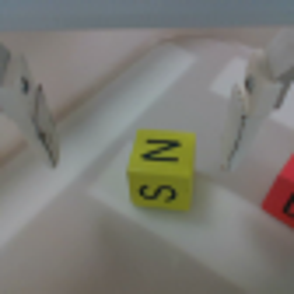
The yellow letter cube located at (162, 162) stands 0.035 m high.
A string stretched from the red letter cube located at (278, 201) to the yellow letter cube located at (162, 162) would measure 0.069 m.
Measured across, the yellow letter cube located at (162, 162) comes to 0.032 m.
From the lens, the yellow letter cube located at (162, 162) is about 0.201 m away.
